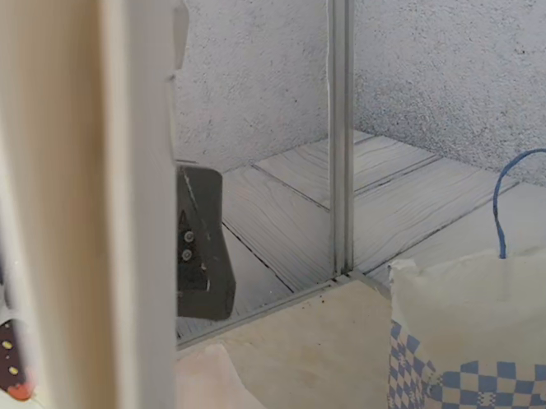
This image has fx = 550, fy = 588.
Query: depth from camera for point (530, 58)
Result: 72.2 cm
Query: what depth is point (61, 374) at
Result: 6.3 cm
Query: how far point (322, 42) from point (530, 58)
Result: 30.4 cm
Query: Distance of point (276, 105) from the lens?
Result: 90.7 cm
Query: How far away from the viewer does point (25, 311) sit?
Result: 6.1 cm
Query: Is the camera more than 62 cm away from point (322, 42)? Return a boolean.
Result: true
